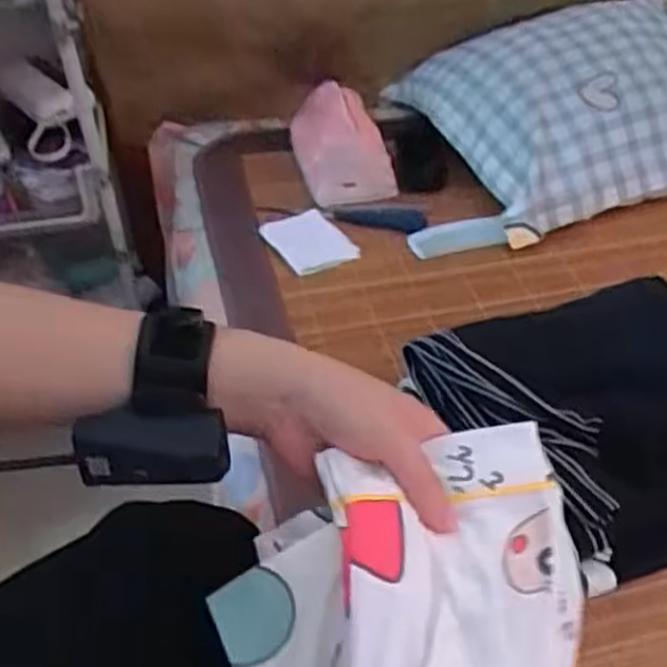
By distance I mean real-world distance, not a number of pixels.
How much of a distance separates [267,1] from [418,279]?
13.93 inches

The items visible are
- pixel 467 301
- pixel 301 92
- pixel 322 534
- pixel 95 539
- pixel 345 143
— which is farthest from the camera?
pixel 301 92

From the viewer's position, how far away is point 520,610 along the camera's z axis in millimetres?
417

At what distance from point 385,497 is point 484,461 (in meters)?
0.06

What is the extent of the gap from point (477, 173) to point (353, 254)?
187 millimetres

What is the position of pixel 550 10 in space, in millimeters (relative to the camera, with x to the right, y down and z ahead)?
(268, -396, 1034)

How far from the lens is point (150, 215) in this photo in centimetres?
109.6

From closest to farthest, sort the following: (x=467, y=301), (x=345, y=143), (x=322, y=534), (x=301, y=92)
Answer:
(x=322, y=534)
(x=467, y=301)
(x=345, y=143)
(x=301, y=92)

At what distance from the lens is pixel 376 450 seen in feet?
1.39

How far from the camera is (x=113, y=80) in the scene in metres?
0.99

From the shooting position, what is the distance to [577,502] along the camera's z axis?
0.50m

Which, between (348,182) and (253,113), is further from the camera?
(253,113)

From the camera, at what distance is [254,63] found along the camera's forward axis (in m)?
1.00

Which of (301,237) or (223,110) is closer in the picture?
(301,237)

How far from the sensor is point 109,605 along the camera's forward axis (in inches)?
21.57

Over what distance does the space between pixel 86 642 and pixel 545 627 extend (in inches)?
12.03

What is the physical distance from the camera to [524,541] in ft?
1.38

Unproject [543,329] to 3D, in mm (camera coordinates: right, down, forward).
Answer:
(172, -3, 668)

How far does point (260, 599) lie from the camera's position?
0.39 metres

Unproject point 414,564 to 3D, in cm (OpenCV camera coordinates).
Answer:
(3.9, 11.0, 38.8)

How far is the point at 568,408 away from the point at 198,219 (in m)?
0.47

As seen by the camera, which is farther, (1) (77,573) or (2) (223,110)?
(2) (223,110)

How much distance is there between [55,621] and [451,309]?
0.43 m
